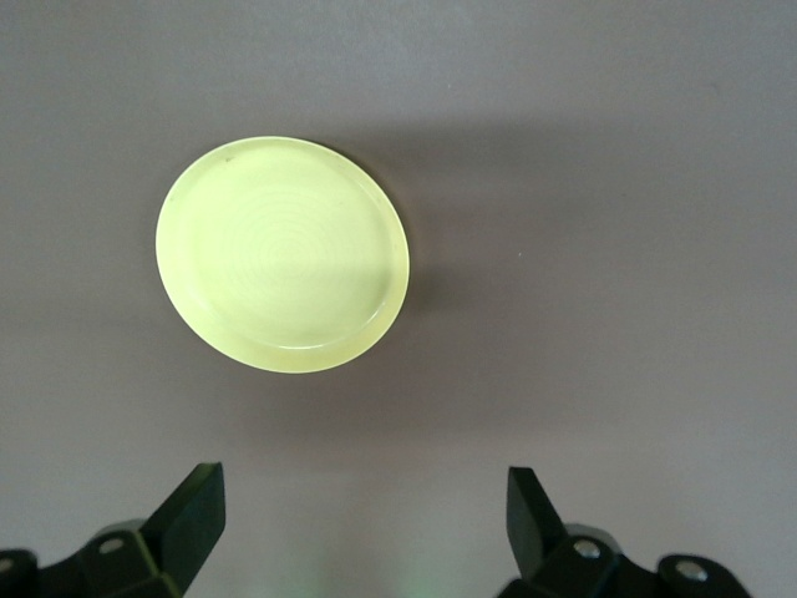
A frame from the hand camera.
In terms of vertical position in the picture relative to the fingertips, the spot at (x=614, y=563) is further down.
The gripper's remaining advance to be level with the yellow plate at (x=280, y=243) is 21.3 centimeters.
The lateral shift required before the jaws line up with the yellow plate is 7.9 centimeters to the left.
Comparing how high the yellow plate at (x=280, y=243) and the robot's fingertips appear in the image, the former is higher.
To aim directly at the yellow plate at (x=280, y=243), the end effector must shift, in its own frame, up.
